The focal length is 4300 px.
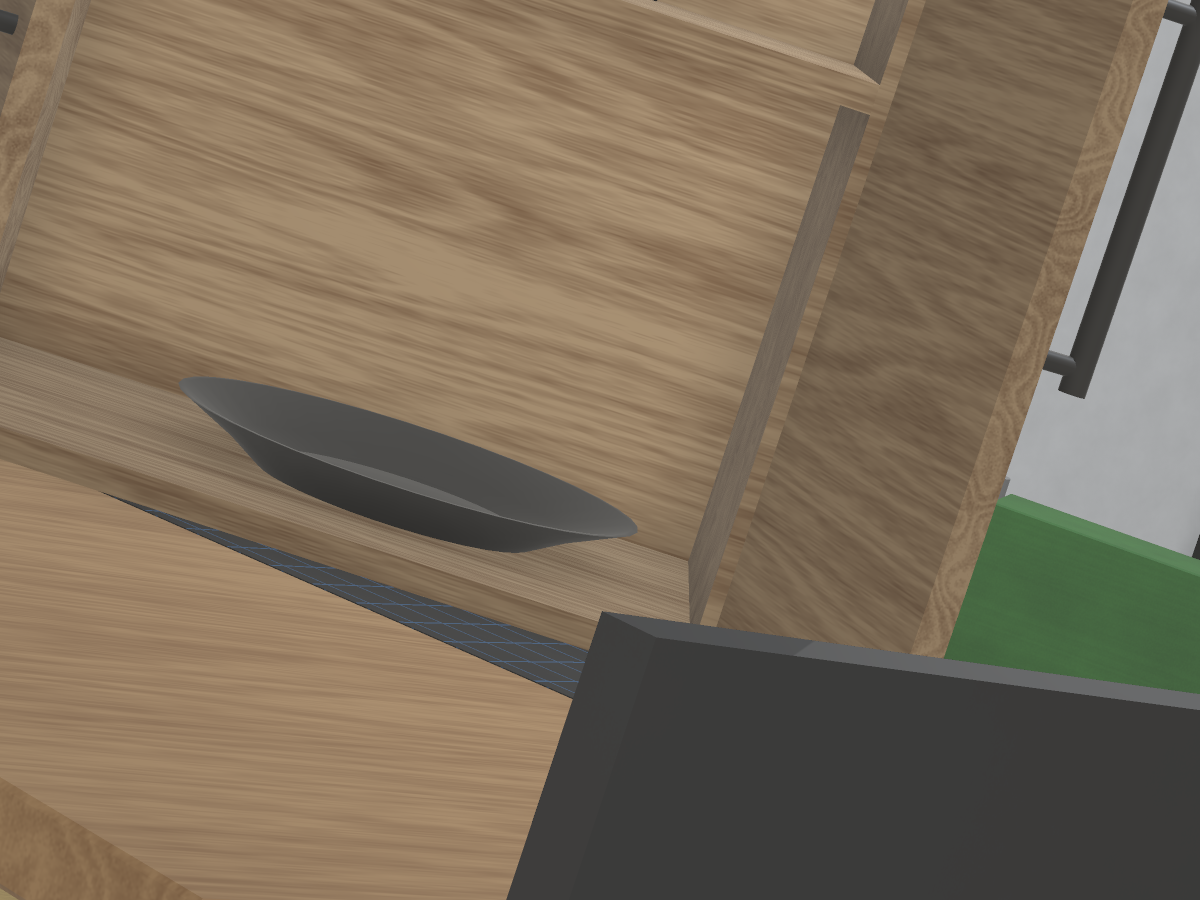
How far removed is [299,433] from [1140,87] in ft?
12.860

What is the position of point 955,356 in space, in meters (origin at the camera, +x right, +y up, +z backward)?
(0.138, 0.036, -1.662)

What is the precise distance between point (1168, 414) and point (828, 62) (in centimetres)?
414.5

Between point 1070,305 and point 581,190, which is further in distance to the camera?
point 1070,305

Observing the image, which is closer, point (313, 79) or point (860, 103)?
point (860, 103)

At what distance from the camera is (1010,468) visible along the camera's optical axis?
19.210 ft

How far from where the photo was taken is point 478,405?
2.058 metres

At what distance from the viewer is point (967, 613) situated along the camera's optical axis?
1.963 metres

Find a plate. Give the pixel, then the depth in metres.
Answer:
(403, 467), 2.013 metres

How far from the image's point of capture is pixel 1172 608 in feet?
6.371

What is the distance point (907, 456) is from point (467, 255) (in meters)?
0.424

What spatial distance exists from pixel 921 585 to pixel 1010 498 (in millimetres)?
366

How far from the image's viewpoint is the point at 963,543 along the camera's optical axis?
5.347 ft

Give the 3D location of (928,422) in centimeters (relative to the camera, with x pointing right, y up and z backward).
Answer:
(12.8, 1.1, -166.9)

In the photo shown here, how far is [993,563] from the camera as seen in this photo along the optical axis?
1.960 metres

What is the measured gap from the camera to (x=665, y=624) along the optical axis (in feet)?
3.681

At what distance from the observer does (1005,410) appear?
1623mm
